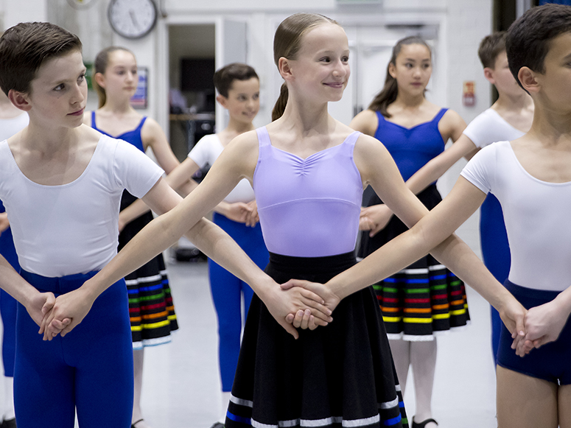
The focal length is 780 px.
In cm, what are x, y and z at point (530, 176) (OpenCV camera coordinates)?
(52, -8, 163)

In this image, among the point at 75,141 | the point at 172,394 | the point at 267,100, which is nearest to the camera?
the point at 75,141

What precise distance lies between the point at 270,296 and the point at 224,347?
67.7 inches

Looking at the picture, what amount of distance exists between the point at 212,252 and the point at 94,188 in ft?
1.07

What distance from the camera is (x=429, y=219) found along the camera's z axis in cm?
165

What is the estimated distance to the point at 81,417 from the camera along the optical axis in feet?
5.99

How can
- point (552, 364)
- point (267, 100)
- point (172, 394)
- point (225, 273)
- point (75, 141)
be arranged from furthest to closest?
point (267, 100) > point (172, 394) > point (225, 273) > point (75, 141) > point (552, 364)

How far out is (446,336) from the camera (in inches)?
206

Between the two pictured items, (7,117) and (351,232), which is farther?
(7,117)

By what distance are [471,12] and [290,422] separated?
6.61 metres

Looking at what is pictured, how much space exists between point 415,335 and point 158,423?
1231 mm

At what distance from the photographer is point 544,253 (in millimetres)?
1615

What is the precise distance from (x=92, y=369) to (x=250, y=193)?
1.60m

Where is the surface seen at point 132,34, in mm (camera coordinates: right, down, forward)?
(-1579, -1857, 8196)

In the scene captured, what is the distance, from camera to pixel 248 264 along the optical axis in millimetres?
1668

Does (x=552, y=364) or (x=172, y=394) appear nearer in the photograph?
(x=552, y=364)

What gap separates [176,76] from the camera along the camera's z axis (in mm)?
9400

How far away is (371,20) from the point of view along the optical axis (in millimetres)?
7984

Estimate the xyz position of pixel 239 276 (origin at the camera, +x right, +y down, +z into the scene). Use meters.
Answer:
(-0.10, 0.14, 1.70)

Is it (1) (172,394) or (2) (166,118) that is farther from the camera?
(2) (166,118)

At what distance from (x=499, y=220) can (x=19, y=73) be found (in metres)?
1.95

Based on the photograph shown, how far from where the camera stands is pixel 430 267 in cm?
316

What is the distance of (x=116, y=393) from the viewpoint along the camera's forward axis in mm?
1819
